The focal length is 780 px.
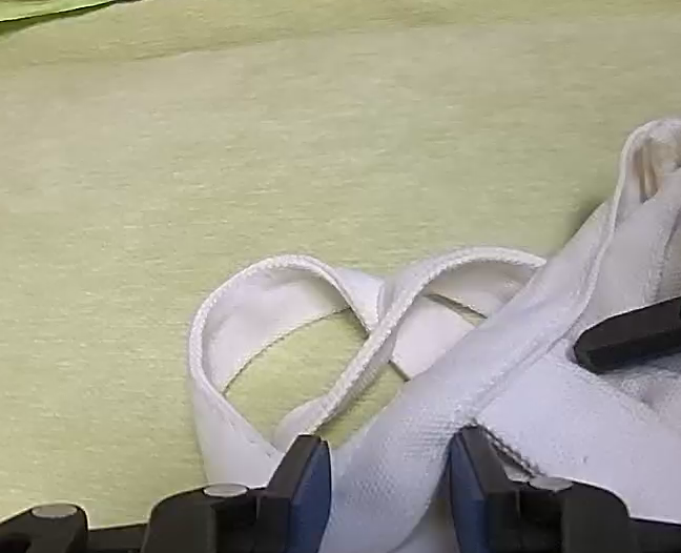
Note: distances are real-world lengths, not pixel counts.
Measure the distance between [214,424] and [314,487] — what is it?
0.250 ft

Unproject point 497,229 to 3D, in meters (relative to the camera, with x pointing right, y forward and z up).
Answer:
(0.050, 0.248, 0.015)

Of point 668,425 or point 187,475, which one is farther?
point 187,475

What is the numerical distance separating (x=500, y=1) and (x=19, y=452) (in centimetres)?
25.8

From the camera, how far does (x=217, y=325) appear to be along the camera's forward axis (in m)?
0.230

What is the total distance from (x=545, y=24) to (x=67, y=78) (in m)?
0.222

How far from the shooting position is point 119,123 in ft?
1.062

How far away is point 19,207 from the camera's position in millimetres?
303

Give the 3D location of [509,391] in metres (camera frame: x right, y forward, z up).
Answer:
(0.033, 0.154, -0.023)

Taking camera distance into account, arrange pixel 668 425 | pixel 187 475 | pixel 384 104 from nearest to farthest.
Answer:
pixel 668 425, pixel 187 475, pixel 384 104

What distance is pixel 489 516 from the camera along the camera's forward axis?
104 millimetres

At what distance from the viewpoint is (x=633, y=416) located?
0.488ft

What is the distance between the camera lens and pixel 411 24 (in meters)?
0.323

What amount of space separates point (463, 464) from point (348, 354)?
3.76 inches

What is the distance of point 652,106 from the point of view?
0.267m

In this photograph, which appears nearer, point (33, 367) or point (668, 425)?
point (668, 425)

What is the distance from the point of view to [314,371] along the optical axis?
0.727 ft

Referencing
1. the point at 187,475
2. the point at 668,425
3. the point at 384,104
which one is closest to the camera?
the point at 668,425

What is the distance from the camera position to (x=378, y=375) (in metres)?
0.211

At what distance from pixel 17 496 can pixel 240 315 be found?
90mm

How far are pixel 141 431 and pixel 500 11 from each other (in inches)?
8.70

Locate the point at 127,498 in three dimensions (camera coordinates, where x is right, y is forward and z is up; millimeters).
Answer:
(-61, 212, -63)

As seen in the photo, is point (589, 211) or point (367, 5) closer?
point (589, 211)
